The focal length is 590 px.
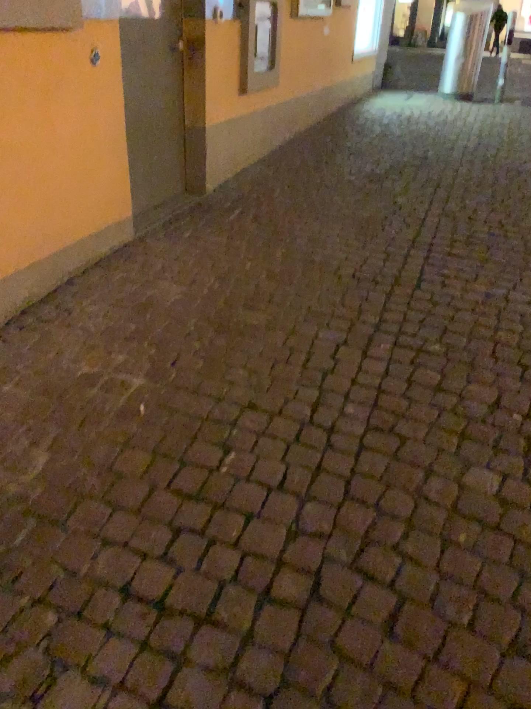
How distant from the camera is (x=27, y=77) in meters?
2.27

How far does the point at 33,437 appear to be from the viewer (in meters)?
1.88

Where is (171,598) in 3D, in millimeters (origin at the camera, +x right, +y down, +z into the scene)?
(-223, 603, 1411)

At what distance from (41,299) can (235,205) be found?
174 centimetres

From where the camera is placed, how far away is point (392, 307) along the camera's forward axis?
2766 millimetres

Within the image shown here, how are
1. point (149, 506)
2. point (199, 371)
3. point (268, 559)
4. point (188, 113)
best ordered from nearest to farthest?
point (268, 559), point (149, 506), point (199, 371), point (188, 113)

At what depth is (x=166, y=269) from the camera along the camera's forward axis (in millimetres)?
3014

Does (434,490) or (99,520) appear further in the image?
(434,490)

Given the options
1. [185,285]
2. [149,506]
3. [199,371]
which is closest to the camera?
[149,506]

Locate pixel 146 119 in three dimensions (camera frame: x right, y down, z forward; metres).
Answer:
(-0.68, -1.32, 3.41)

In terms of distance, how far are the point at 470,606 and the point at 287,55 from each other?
4495 mm

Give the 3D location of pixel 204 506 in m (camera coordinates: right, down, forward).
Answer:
(-0.17, 0.45, 1.67)

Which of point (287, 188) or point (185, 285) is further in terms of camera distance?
point (287, 188)

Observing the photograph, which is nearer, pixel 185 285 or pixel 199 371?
pixel 199 371

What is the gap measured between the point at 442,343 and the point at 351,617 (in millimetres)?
1392

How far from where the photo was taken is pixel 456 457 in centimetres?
186

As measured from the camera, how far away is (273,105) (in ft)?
15.9

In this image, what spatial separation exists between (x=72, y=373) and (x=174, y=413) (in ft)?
1.47

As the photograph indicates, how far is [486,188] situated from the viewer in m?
4.64

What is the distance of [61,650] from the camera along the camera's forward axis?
4.22 feet

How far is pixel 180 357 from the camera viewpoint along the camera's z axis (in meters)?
2.30

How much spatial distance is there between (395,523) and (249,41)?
363cm

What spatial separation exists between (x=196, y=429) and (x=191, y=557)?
0.51 meters
